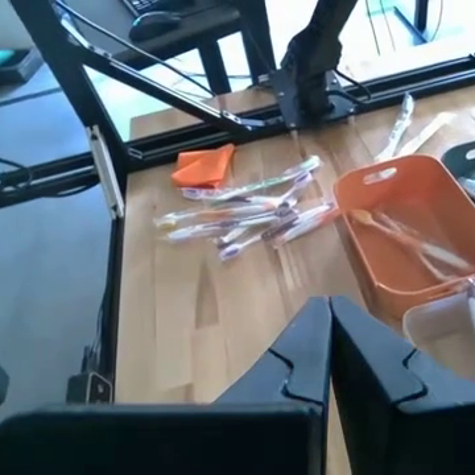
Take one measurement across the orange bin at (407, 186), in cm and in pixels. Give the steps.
Physical span: about 15.2 cm
Edge pixels: (358, 251), (472, 202)
Span in pixels = sqrt((472 - 358)^2 + (251 - 202)^2) = 124 px
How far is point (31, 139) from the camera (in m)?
2.52
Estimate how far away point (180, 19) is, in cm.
99.9
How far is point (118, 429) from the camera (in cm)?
3.5
